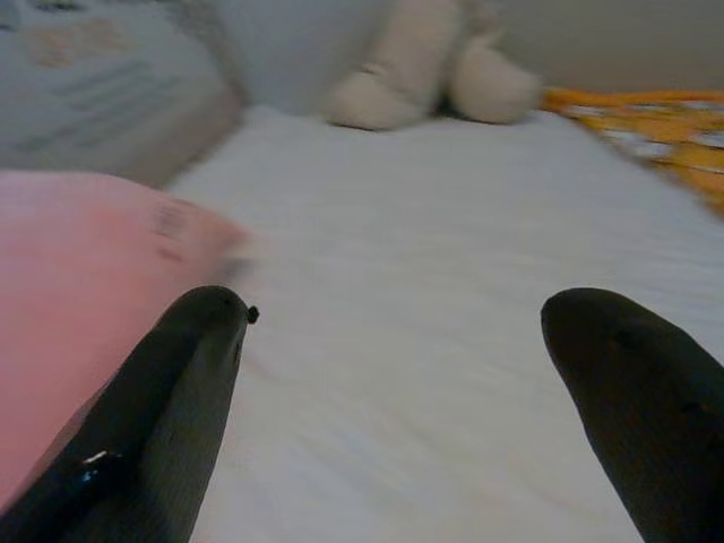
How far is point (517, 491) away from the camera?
0.930 ft

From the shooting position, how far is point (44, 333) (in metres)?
0.24

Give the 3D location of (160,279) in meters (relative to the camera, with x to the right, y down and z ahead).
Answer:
(-0.136, 0.007, 0.312)

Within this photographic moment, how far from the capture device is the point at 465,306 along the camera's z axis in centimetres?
44.9

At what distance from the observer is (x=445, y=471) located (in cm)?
29.7

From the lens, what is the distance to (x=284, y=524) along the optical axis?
271 mm

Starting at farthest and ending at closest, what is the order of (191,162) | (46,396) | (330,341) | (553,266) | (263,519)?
(191,162)
(553,266)
(330,341)
(263,519)
(46,396)

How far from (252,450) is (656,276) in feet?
1.43

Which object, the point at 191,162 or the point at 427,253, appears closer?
the point at 427,253

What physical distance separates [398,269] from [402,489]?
0.26 meters

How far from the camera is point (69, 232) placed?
306 mm

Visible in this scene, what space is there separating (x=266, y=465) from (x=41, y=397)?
0.14m

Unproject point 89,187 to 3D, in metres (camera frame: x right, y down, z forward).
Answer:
(-0.218, -0.066, 0.370)

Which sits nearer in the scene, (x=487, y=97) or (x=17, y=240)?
(x=17, y=240)

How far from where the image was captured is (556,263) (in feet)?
1.67

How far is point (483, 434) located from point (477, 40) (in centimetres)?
88.4

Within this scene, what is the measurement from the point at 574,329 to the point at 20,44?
67.7cm

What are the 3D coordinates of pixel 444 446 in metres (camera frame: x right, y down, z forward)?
(0.056, 0.120, 0.313)

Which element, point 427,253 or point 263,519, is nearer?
point 263,519

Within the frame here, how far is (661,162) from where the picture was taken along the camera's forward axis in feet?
2.47

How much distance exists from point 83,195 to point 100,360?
0.577ft

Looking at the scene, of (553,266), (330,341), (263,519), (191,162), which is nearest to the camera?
(263,519)

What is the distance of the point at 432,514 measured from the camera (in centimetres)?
27.3
